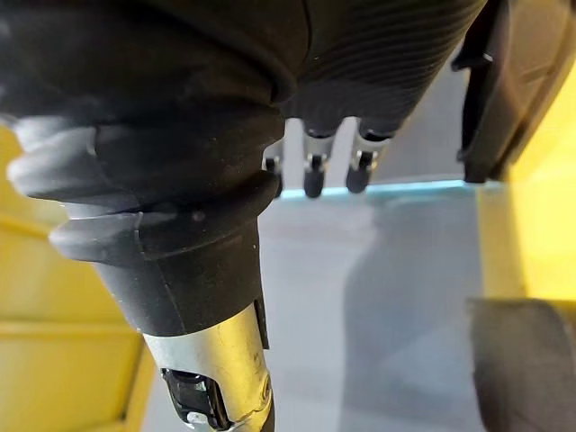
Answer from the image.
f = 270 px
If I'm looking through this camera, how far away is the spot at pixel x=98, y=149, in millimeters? 50
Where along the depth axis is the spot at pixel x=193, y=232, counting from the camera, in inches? 2.6
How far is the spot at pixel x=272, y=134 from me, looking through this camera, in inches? 2.7
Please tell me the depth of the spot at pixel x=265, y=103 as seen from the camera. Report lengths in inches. 2.6
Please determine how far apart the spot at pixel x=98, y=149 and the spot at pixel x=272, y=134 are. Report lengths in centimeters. 3.8
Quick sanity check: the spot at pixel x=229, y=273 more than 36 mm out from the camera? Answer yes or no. yes
